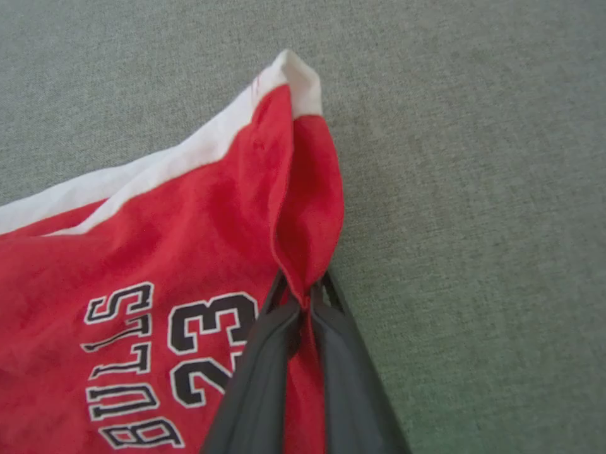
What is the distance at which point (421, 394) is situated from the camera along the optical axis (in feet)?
0.345

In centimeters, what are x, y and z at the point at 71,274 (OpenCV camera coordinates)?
(-8.6, 1.8, 11.4)

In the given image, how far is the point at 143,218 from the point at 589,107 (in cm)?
19.6

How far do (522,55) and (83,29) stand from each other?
0.808 ft

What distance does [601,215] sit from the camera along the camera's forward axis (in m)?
0.118

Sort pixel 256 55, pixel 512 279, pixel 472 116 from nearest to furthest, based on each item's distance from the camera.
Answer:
pixel 512 279, pixel 472 116, pixel 256 55

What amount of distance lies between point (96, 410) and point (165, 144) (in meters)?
0.108

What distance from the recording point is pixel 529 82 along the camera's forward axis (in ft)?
0.460

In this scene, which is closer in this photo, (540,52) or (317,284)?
(317,284)

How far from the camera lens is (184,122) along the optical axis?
146 millimetres

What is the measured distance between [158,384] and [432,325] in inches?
3.71

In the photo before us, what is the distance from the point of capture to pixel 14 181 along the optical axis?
0.488 feet

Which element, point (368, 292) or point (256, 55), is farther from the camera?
point (256, 55)

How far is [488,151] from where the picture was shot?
12.9 cm

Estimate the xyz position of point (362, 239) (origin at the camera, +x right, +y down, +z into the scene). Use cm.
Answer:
(2.3, 0.5, 12.1)

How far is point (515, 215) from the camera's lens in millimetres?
119

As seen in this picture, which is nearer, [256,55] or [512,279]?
[512,279]

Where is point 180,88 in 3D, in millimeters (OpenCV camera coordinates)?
(-61, -69, 154)

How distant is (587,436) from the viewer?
0.317ft

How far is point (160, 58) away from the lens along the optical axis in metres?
0.164

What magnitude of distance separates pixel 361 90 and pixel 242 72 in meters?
0.059

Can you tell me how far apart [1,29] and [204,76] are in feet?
0.575

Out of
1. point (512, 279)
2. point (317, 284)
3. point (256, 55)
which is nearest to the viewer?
point (317, 284)
